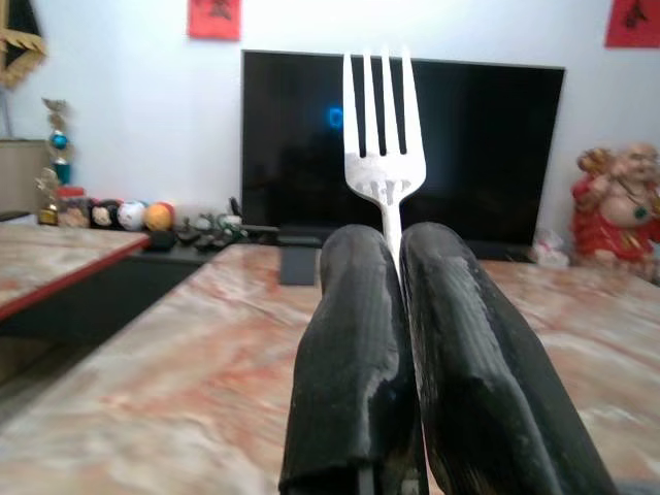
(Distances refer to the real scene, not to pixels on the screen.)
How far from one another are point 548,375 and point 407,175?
0.08 metres

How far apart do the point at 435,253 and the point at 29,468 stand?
35.9 cm

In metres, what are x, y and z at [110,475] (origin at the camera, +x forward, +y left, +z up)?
(0.295, 0.155, -0.165)

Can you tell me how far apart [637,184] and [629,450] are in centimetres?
128.3

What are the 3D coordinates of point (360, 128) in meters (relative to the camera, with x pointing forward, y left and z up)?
(0.138, -0.010, 0.038)

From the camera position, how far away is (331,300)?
0.07m

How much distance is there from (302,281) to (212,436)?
37.0cm

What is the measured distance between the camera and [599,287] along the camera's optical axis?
0.81 metres

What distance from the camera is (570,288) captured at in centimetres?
79.4

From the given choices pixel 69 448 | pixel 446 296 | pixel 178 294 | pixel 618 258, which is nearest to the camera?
pixel 446 296

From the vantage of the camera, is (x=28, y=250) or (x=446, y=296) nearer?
(x=446, y=296)

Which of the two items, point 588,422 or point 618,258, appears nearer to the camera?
point 588,422

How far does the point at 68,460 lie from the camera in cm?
30.7

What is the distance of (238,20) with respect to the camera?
1433 millimetres

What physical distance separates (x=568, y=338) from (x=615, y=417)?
0.17 m

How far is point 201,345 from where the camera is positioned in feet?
1.57

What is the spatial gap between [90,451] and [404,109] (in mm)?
341

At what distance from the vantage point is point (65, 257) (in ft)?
2.63

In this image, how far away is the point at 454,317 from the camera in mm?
64

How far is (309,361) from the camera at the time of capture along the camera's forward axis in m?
0.06

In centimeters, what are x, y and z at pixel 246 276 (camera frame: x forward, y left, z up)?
(72.3, 14.3, -5.8)

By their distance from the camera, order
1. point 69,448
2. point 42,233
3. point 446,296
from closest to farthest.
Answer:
point 446,296 → point 69,448 → point 42,233

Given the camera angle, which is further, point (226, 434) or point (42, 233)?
point (42, 233)
